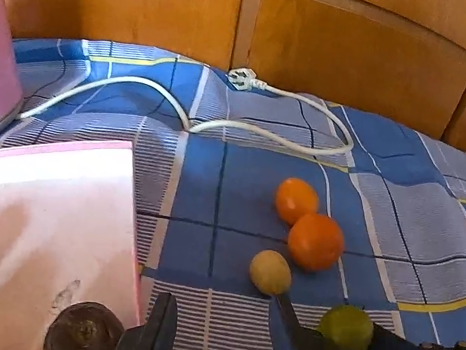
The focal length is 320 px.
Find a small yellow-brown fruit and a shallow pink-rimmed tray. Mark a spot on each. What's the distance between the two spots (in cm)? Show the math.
Small yellow-brown fruit: at (269, 272), depth ≈ 18.6 cm
Shallow pink-rimmed tray: at (43, 218), depth ≈ 19.7 cm
Difference across the image ≈ 15.7 cm
Depth difference = 19.7 − 18.6 = 1.1 cm
Distance = √(difference across the image² + depth difference²) = √(15.7² + 1.1²) = 15.7 cm
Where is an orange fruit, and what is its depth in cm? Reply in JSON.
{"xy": [315, 237], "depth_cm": 19.9}
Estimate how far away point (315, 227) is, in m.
0.20
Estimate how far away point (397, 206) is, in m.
0.28
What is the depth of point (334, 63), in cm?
39.1
